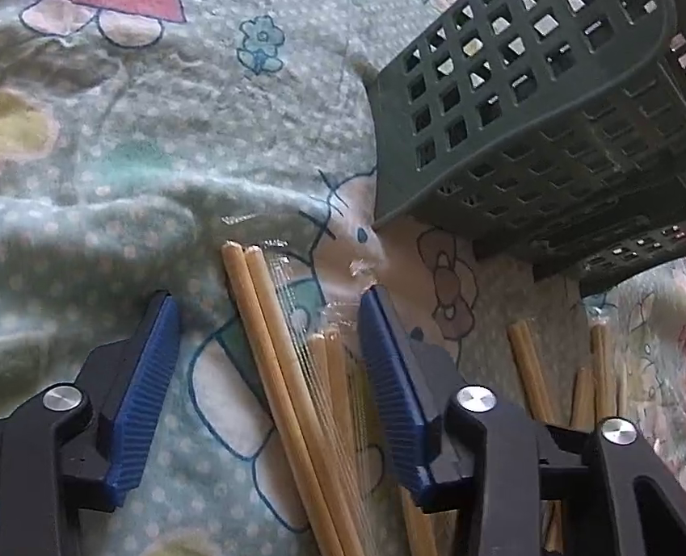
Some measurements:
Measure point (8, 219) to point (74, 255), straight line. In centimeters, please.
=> 1.7
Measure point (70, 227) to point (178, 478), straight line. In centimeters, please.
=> 6.3
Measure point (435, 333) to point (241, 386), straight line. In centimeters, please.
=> 7.7
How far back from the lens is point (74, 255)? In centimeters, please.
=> 9.8
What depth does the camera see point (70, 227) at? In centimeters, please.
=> 9.9
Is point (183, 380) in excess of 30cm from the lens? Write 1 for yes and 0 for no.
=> 0
